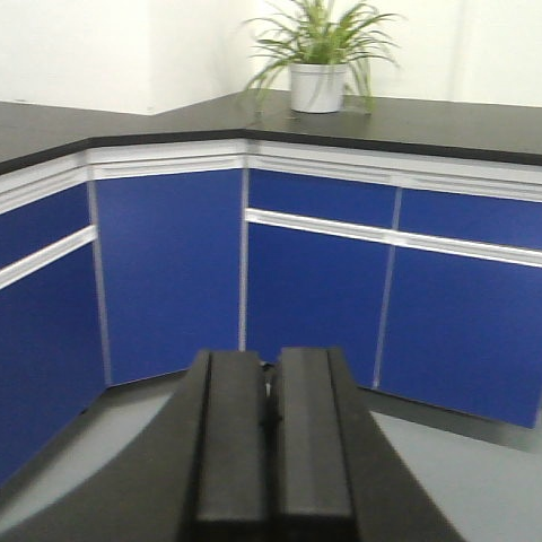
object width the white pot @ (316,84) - 14.1 cm.
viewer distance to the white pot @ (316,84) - 149.4 cm.
